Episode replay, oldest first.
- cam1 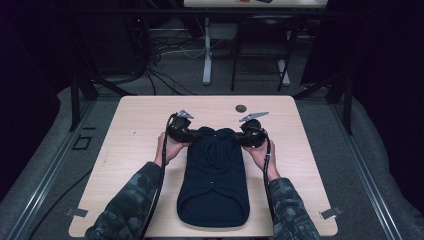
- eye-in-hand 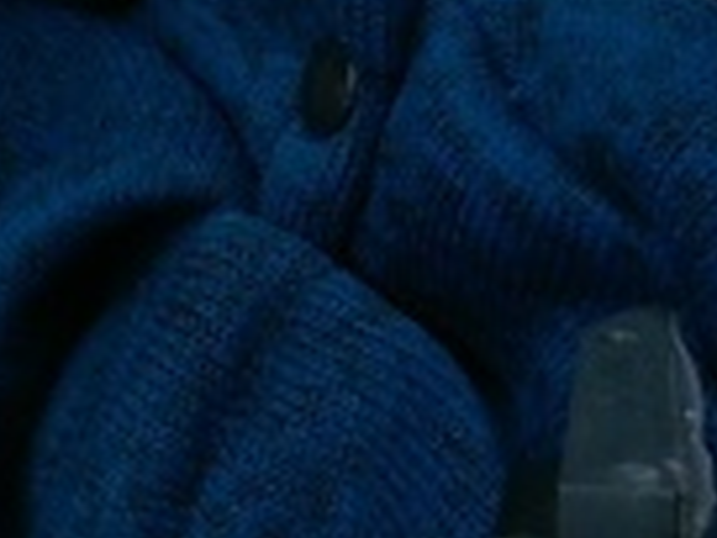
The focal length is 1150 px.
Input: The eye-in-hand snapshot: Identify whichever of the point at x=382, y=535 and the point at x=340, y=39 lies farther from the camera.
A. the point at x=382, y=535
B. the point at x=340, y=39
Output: B. the point at x=340, y=39
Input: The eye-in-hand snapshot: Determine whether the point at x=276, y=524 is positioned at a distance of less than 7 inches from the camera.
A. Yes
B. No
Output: A. Yes
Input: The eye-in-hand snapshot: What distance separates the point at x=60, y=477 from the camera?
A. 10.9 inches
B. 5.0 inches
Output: B. 5.0 inches
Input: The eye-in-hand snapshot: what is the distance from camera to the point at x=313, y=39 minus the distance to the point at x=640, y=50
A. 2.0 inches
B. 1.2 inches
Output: B. 1.2 inches
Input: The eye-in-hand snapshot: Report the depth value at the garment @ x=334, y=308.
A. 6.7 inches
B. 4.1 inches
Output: B. 4.1 inches
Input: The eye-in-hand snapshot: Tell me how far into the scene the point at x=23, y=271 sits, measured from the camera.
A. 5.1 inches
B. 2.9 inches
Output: A. 5.1 inches
